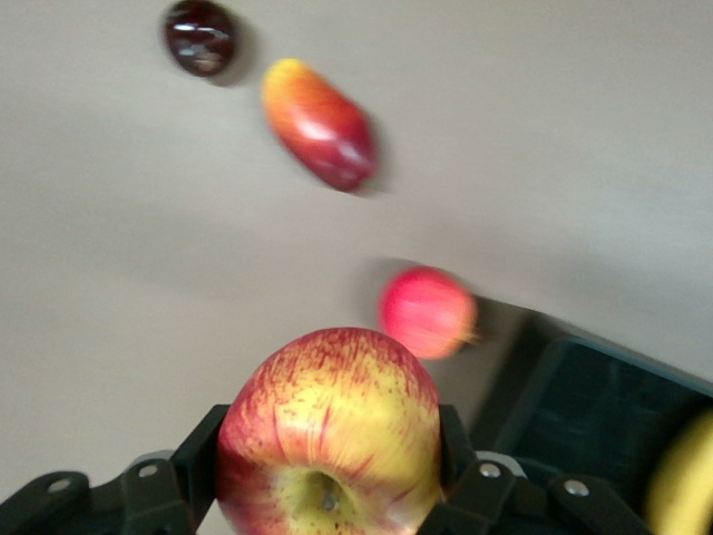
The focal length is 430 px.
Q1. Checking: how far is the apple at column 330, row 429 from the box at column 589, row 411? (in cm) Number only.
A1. 38.5

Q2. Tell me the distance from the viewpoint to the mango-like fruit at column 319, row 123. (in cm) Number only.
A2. 33.8

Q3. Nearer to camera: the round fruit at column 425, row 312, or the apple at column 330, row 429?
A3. apple

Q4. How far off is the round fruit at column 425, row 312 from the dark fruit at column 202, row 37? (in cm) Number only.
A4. 28.5

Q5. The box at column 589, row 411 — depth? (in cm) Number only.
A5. 41.4

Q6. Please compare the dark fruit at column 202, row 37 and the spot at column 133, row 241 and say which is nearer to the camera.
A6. dark fruit at column 202, row 37

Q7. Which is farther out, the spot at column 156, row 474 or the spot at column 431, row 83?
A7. spot at column 431, row 83

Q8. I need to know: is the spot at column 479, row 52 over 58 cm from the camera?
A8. No.

